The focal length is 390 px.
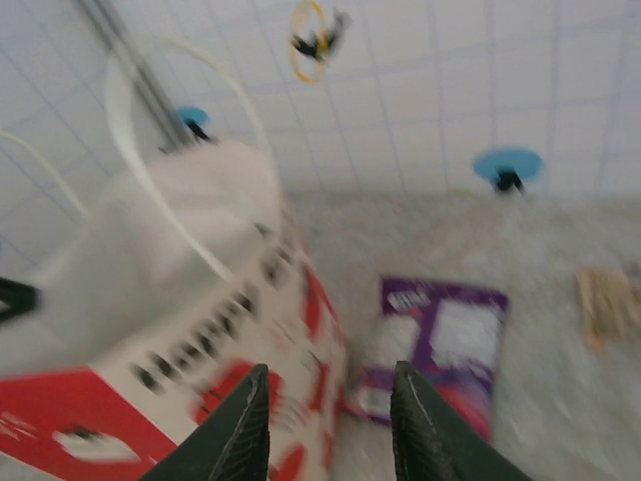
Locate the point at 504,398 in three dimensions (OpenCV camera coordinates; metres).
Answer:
(0.161, 0.141, 0.348)

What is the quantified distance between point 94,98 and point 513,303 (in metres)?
0.675

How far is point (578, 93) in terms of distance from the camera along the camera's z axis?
1.438ft

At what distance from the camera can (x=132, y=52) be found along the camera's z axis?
2.102ft

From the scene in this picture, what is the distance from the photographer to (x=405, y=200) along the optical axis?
599 mm

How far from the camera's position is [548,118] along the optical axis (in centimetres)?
47.0

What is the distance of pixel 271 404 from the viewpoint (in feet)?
0.761

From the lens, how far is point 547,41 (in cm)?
41.5

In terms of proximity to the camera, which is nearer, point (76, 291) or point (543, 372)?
point (76, 291)

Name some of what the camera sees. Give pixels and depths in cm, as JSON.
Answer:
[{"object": "purple packet", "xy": [441, 341], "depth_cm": 37.5}]

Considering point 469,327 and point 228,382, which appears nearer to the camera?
point 228,382

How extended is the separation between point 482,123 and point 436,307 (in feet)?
0.851

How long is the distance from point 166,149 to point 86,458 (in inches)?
24.81

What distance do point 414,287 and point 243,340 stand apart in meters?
0.274

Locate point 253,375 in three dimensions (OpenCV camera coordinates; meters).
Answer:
(-0.015, 0.029, 0.085)

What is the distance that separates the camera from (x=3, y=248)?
0.532 meters

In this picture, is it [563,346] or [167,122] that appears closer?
[563,346]

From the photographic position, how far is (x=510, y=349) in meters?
0.380
